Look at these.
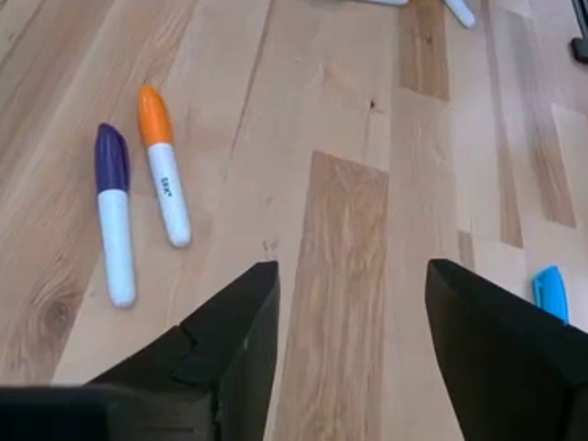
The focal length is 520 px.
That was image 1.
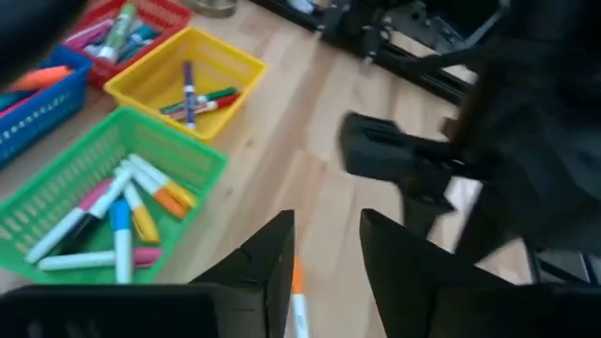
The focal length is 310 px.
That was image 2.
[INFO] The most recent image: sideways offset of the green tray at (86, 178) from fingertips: 0.20 m left.
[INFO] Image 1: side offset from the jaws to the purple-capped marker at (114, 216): 0.10 m left.
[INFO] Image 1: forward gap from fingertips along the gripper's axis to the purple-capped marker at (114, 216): 0.11 m.
